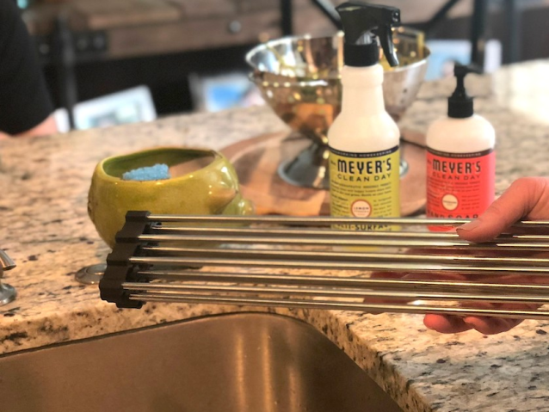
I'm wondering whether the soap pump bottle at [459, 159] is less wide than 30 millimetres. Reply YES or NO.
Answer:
NO
